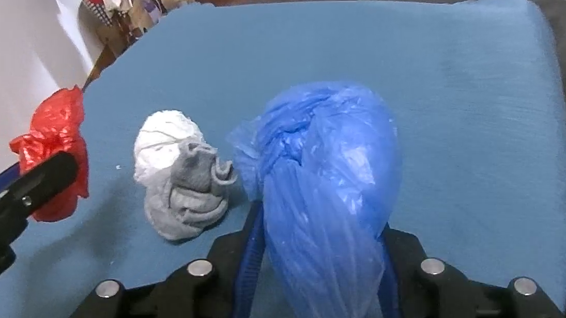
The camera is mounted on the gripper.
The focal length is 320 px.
the blue bag at x=321, y=155 real width: 5 cm
the blue bag at x=321, y=155 observed depth: 10 cm
